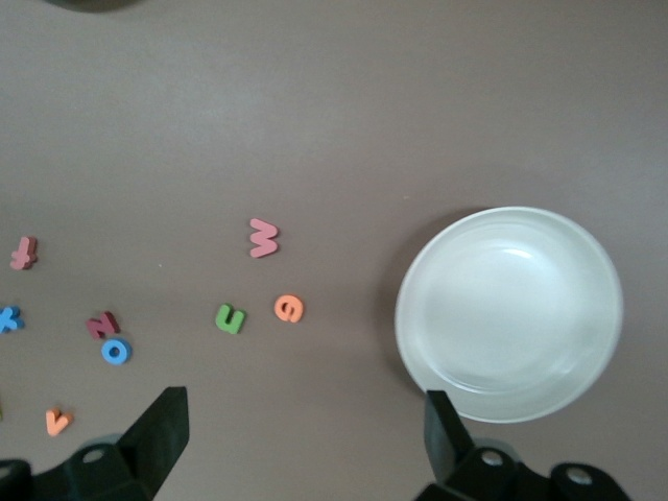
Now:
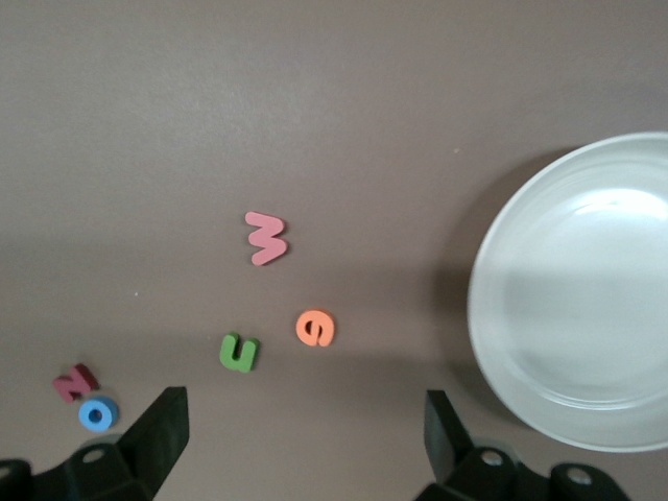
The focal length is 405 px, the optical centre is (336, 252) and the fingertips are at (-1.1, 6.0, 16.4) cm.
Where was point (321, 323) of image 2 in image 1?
[294, 305]
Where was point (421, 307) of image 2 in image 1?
[366, 304]
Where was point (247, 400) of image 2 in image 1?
[231, 355]
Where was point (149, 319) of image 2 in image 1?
[167, 285]
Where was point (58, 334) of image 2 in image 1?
[95, 287]
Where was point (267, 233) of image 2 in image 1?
[264, 235]
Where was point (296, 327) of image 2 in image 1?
[275, 305]
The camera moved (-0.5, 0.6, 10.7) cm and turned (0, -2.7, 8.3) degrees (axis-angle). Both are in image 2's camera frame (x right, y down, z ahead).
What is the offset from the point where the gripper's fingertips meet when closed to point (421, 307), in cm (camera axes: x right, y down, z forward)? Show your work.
Same point in image 1: (366, 304)
Lens distortion: small
Corrected for the turn = (366, 304) rotated by (0, 2.7, -8.3) degrees = (392, 298)
Shift in x = 392 - 421 = -29 px
Pixels from centre = 392 - 336 = 56 px
Depth = (focal length · move right - pixels from centre · move ahead) / shift = (405 · (-0.5) - 56 · 10.7) / (-29) = (-202.5 - 599.2) / (-29) = -801.7 / (-29) = 27.6 cm
Right of the camera = (x - centre x) · depth / focal length = (421 - 336) · 27.6 / 405 = 5.8 cm
Down from the camera = (y - centre y) · depth / focal length = (307 - 252) · 27.6 / 405 = 3.7 cm
Offset = (right, down, depth) - fingertips = (5.8, 3.7, 27.6) - (-1.1, 6.0, 16.4) = (6.9, -2.3, 11.2) cm
Would the fingertips close on that exact spot? no
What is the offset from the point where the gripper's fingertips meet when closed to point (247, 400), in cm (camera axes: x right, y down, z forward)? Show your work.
Same point in image 1: (231, 355)
Lens distortion: small
Corrected for the turn = (231, 355) rotated by (0, 2.7, -8.3) degrees = (267, 367)
Shift in y = 367 - 400 = -33 px
Pixels from centre = 367 - 252 = 115 px
Depth = (focal length · move down - pixels from centre · move ahead) / shift = (405 · 0.6 - 115 · 10.7) / (-33) = (243 - 1230.5) / (-33) = -987.5 / (-33) = 29.9 cm
Right of the camera = (x - centre x) · depth / focal length = (247 - 336) · 29.9 / 405 = -6.6 cm
Down from the camera = (y - centre y) · depth / focal length = (400 - 252) · 29.9 / 405 = 10.9 cm
Offset = (right, down, depth) - fingertips = (-6.6, 10.9, 29.9) - (-1.1, 6.0, 16.4) = (-5.5, 4.9, 13.5) cm
Would the fingertips close on that exact spot? no
